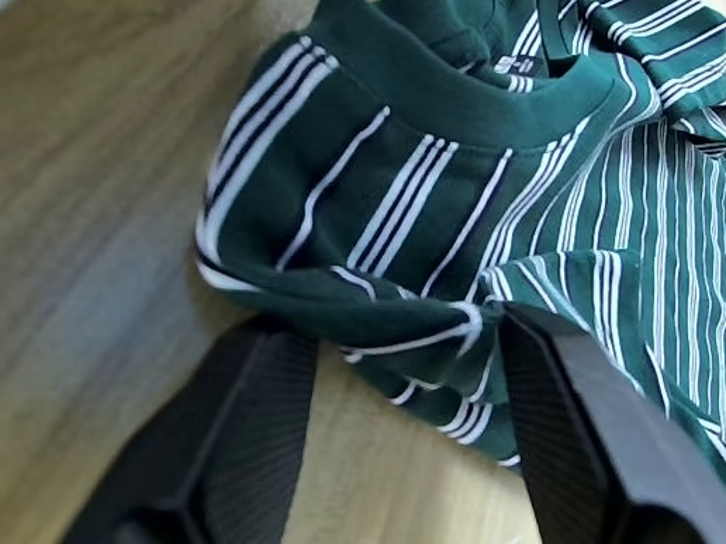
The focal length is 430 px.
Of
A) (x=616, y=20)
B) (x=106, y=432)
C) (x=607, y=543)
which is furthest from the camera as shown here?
(x=616, y=20)

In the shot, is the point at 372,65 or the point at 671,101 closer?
the point at 372,65

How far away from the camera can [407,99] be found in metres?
0.11

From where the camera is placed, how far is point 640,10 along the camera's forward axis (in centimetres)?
20.8

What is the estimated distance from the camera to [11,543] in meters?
0.08

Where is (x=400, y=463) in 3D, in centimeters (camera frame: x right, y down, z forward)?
(1.0, 5.3, 11.8)

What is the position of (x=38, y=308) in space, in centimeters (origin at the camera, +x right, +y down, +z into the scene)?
(-6.5, 0.7, 8.7)

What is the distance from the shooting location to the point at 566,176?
0.15m

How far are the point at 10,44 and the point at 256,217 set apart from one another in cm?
6.5

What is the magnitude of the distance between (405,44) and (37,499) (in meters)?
0.12

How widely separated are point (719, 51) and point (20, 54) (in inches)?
11.50

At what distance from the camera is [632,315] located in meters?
0.16

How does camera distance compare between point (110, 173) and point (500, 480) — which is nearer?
point (110, 173)

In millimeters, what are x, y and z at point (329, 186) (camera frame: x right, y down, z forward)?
(-8, -21, 104)

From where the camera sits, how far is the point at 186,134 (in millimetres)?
100

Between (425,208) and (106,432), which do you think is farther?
(425,208)

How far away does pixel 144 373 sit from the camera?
9.0 cm

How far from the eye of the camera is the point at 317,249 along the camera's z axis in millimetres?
96

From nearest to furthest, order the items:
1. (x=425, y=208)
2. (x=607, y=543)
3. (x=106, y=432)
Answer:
(x=607, y=543)
(x=106, y=432)
(x=425, y=208)

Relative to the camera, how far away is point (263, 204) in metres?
0.09

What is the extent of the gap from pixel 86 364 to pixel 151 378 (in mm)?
13

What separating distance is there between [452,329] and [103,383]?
0.238ft

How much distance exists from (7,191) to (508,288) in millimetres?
119
